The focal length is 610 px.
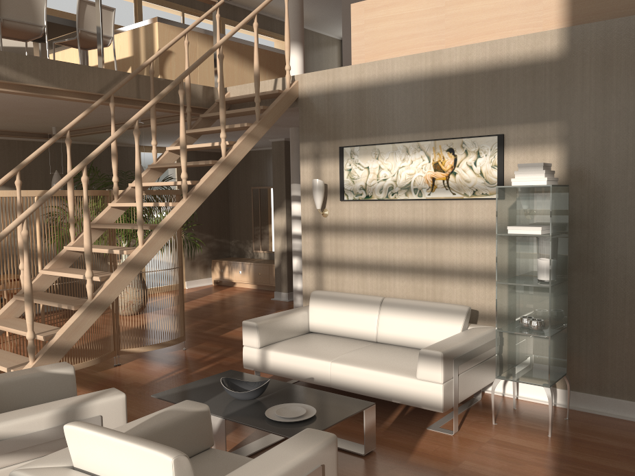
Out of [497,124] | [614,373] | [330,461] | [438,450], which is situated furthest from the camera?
[497,124]

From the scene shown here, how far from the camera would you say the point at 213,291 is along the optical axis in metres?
10.1

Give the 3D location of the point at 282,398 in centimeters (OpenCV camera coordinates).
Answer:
(-22, 100, 379)

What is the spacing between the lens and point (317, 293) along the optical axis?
5.23m

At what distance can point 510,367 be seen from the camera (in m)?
4.24

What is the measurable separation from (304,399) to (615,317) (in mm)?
2209

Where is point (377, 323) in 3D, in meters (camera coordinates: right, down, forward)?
(0.47, 0.67, 4.80)

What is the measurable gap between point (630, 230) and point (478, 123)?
1345 millimetres

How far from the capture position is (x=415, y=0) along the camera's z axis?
5152mm

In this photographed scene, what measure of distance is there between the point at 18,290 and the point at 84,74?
3.52 metres

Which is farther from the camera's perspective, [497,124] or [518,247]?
[497,124]

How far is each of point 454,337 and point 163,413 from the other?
6.91 ft

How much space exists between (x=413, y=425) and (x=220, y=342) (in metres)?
3.00

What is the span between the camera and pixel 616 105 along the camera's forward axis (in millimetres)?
4055

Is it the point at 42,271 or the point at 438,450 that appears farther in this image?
the point at 42,271

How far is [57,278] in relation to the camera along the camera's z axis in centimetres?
493

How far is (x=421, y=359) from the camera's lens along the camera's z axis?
385 centimetres

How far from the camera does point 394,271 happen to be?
206 inches

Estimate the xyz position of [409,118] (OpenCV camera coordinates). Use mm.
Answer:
(766, -993, 5041)

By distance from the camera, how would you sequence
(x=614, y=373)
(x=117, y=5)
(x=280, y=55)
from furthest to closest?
(x=117, y=5)
(x=280, y=55)
(x=614, y=373)

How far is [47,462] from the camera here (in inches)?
90.3

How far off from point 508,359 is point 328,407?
1399mm

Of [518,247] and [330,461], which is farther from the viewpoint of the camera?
[518,247]
